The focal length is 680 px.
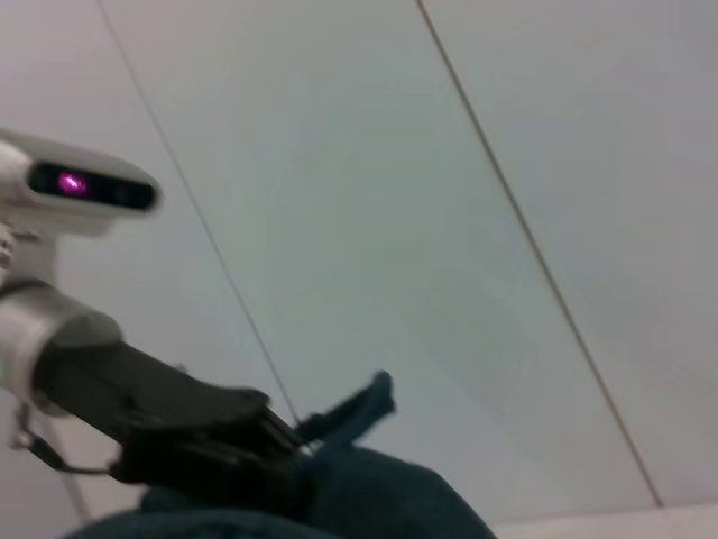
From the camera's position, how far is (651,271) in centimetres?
49.1

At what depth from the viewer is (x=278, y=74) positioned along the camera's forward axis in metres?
0.671

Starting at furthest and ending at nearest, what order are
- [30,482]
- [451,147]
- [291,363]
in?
[30,482] > [291,363] > [451,147]

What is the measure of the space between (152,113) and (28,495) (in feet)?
2.919

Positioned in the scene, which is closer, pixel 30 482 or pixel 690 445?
pixel 690 445

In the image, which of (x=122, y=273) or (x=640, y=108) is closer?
(x=640, y=108)

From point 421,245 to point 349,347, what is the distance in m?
0.156

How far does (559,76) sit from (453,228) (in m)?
0.153

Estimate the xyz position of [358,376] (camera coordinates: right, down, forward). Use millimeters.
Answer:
(-9, 110, 712)

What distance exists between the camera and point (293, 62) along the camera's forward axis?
0.655 meters

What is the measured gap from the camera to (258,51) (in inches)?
26.76

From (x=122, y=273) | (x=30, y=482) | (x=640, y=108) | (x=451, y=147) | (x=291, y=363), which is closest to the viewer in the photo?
(x=640, y=108)

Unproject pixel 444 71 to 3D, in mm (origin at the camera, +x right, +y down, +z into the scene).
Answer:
(63, -163, 554)

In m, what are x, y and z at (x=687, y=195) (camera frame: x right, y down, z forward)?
(0.216, -0.051, 0.462)

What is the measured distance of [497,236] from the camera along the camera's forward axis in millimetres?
563

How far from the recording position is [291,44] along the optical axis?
2.134ft

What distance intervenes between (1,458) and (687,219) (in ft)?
4.315

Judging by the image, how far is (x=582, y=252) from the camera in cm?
52.0

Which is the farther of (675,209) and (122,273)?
(122,273)

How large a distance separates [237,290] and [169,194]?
0.497 feet

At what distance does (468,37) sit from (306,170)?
0.719 feet

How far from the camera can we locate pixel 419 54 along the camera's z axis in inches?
22.23

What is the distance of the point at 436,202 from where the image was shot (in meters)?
0.592
